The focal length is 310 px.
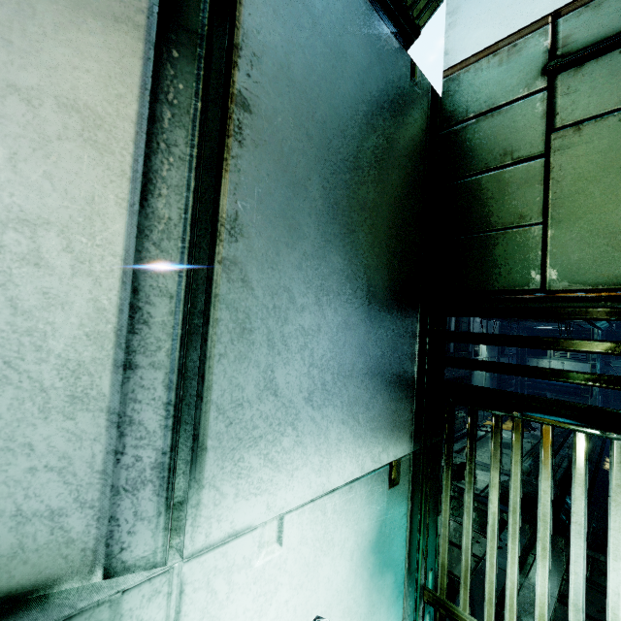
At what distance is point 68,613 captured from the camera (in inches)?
33.6

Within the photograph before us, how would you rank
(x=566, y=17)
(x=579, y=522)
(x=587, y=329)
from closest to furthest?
(x=579, y=522) < (x=566, y=17) < (x=587, y=329)

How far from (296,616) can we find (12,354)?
160cm

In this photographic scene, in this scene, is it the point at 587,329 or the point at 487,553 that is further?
the point at 587,329

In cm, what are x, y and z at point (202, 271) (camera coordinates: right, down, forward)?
(-40, -15, 115)

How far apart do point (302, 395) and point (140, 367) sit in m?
0.70

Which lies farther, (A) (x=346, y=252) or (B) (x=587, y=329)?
(B) (x=587, y=329)

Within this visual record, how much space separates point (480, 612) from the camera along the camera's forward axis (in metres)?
3.90

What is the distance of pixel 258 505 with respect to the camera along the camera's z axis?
1279 mm

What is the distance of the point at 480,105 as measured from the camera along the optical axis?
7.32ft

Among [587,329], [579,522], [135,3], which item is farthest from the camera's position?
[587,329]

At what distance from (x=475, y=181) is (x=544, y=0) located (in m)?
1.15

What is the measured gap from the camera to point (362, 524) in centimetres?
178

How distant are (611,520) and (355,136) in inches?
97.7

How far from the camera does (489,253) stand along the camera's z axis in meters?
2.11

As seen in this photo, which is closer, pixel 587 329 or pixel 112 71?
pixel 112 71

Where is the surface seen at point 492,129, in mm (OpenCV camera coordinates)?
(1267, -1260, 2162)

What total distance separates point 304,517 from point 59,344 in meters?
1.25

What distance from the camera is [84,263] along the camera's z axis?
958 millimetres

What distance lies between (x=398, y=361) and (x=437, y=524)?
151 cm

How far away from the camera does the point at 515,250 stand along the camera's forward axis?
2000mm

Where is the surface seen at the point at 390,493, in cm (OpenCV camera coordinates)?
(51, 117, 199)

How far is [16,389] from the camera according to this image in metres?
0.89
